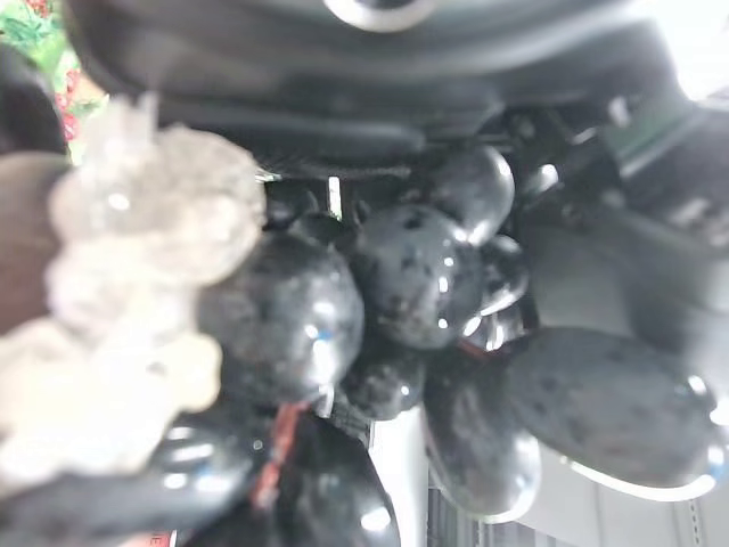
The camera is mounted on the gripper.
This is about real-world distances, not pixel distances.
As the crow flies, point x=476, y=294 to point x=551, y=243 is 2.0 cm.
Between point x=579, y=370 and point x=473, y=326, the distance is 2.0 cm.
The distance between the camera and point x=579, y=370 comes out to 6.3 cm.
